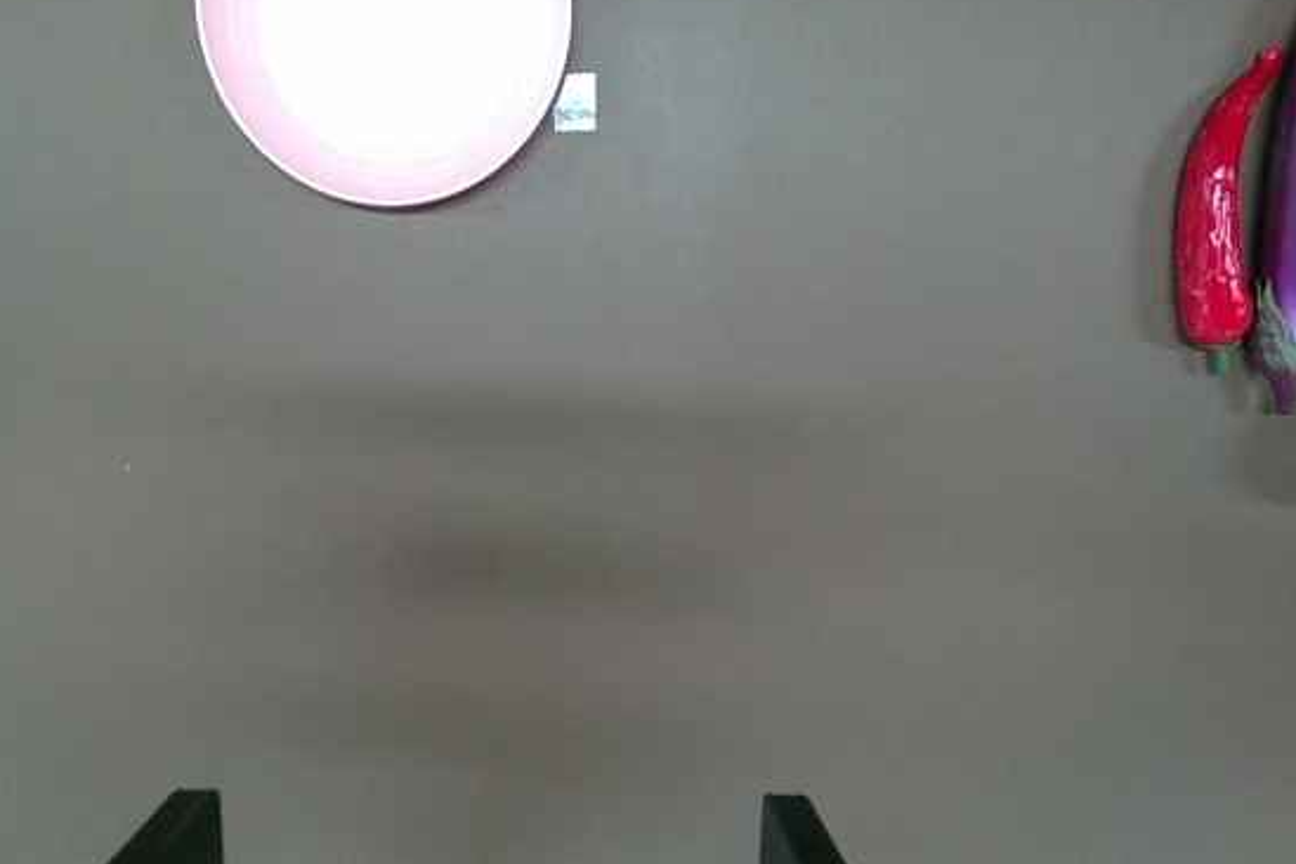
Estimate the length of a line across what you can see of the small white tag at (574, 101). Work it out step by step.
True span ~ 3.1 cm
Edge pixels: (574, 74), (574, 133)
Span in pixels = 133 - 74 = 59 px
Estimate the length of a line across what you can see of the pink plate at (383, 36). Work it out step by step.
True span ~ 19.3 cm
Edge pixels: (201, 48), (567, 48)
Span in pixels = 567 - 201 = 366 px
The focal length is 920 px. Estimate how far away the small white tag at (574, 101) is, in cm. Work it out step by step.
Distance from the camera = focal length * true span / span in pixels = 920 * 3.1 / 59 = 48.3 cm
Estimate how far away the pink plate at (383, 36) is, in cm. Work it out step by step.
Distance from the camera = focal length * true span / span in pixels = 920 * 19.3 / 366 = 48.5 cm
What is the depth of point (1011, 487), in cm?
56.1
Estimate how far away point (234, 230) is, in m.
0.529
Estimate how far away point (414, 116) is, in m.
0.504
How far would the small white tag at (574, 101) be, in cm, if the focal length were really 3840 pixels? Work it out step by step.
Distance from the camera = focal length * true span / span in pixels = 3840 * 3.1 / 59 = 201.8 cm
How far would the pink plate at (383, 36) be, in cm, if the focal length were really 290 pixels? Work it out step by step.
Distance from the camera = focal length * true span / span in pixels = 290 * 19.3 / 366 = 15.3 cm
